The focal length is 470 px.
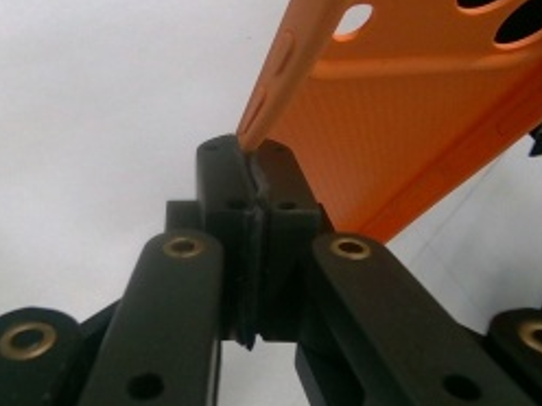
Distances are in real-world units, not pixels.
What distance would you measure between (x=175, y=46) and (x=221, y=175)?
0.874 ft

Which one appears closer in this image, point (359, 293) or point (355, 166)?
point (359, 293)

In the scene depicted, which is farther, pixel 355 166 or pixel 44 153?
pixel 44 153

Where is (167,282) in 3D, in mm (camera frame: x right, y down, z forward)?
(-16, 12, 69)

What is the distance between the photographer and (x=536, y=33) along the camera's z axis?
0.13 metres

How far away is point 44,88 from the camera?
0.27 m

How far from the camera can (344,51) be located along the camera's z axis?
0.12 metres

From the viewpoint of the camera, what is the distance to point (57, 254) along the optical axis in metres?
0.23

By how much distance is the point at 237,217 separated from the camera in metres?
0.09

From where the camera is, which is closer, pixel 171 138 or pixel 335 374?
pixel 335 374

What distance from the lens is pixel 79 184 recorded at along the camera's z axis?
25.2 cm

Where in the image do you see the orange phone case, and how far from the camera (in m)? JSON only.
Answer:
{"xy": [446, 99], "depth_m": 0.145}

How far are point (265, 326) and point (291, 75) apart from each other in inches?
1.98

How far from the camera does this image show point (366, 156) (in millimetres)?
162

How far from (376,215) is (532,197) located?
0.37 meters

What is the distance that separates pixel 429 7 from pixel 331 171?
2.53 inches

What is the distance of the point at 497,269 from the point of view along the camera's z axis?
0.42 metres

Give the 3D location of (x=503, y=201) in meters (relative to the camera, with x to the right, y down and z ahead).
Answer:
(0.214, 0.000, 0.473)
